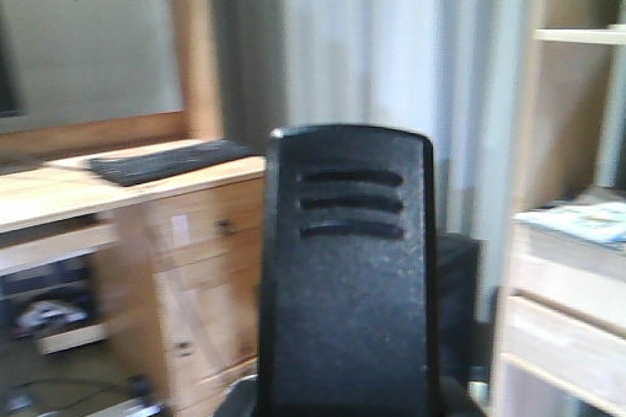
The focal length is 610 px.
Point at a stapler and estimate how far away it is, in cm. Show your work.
Position in the image: (348, 343)
Opposite edges: (260, 357), (438, 357)
Size in pixels = 438 - 260 = 178 px
Physical size ≈ 3.2 cm
Depth = focal length * physical size / size in pixels = 610 * 3.2 / 178 = 11.0 cm
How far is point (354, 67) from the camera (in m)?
1.88
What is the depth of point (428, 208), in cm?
12.4
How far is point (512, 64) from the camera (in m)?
1.47
